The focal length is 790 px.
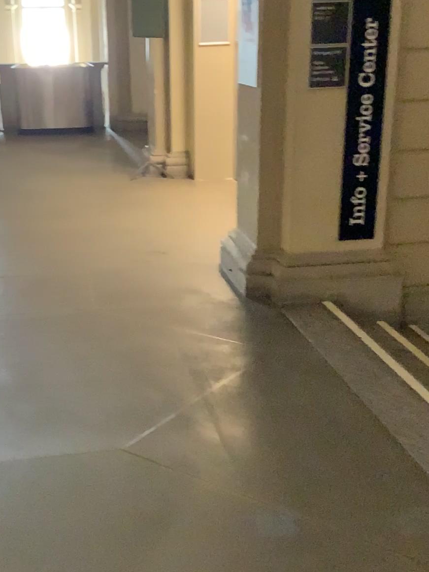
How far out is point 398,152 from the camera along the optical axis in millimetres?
4600

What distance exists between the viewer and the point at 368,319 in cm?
441

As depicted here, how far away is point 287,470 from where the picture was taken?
2807mm

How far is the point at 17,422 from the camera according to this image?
3127mm

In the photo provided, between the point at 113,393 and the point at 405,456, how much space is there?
124 centimetres

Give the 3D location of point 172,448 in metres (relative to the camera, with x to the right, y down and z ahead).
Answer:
(-0.16, 0.61, 2.94)

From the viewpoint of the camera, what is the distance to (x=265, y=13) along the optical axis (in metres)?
4.30

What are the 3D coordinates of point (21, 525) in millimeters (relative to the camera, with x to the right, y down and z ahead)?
(-613, 763, 2468)

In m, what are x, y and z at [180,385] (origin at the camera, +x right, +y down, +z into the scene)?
(-0.15, 0.44, 3.47)

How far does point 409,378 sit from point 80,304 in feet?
6.07

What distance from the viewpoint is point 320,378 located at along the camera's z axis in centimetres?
354

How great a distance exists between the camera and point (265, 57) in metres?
4.39

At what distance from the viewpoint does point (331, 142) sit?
4.35 m

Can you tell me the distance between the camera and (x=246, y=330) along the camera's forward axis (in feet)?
13.4

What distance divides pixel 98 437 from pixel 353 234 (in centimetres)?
214
